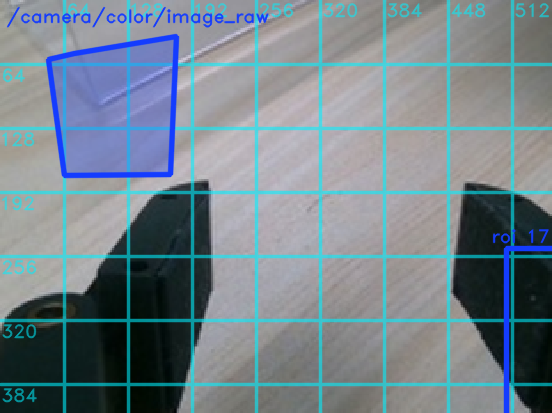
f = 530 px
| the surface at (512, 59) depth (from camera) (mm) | 189 |
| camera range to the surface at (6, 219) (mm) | 148 |
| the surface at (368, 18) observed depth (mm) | 200 |
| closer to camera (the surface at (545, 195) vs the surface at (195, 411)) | surface at (195, 411) |
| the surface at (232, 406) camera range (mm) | 120 |
